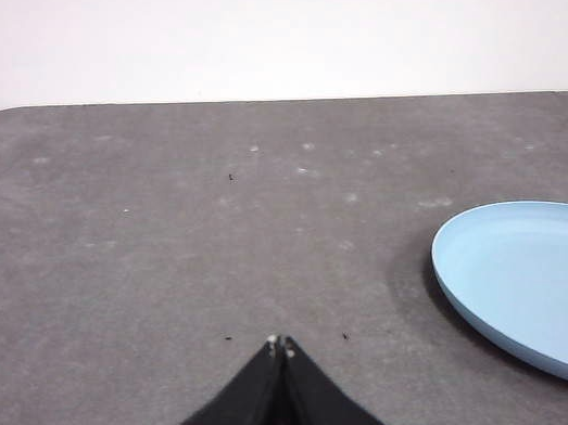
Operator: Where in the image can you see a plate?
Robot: (532, 280)
